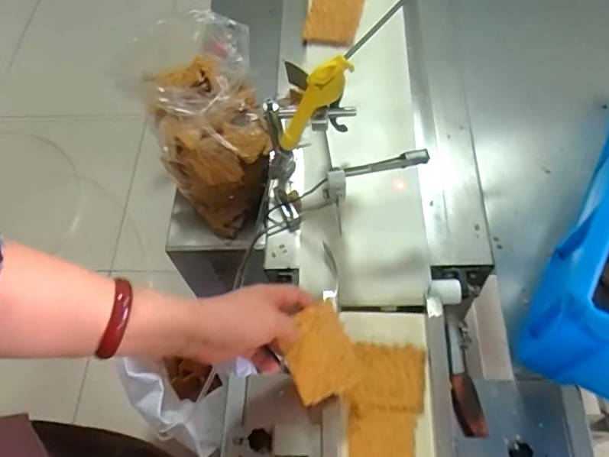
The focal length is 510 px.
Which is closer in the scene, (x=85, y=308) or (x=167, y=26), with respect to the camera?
(x=85, y=308)

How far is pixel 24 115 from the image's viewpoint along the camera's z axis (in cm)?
169.2

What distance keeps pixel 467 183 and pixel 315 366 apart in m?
0.345

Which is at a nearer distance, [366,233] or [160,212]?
[366,233]

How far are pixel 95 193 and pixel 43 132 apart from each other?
35.1 centimetres

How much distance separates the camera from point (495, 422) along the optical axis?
0.540 meters

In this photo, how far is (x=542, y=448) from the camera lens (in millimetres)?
532

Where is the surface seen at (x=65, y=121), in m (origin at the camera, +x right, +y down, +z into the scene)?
(-0.798, -0.358, 1.718)

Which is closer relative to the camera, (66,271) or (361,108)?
(66,271)

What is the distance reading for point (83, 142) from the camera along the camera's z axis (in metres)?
1.759

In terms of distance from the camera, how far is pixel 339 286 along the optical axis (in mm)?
645

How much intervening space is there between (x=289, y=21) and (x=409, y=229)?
0.554 metres

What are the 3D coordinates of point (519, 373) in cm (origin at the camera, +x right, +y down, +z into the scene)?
(24.3, 16.3, 57.9)

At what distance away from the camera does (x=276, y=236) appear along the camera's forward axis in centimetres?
68.3

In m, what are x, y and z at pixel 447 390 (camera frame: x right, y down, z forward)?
(0.156, 0.177, 0.560)

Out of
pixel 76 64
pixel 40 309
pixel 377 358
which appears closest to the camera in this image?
pixel 40 309

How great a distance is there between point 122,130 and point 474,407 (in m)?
1.530

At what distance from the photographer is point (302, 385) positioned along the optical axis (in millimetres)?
523

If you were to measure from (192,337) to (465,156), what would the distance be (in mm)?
481

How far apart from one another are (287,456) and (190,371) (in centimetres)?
73.8

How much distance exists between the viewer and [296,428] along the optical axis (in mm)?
544

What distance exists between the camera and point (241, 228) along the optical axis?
2.678 feet

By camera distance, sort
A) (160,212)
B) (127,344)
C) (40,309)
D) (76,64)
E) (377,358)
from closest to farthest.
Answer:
(40,309) < (127,344) < (377,358) < (160,212) < (76,64)
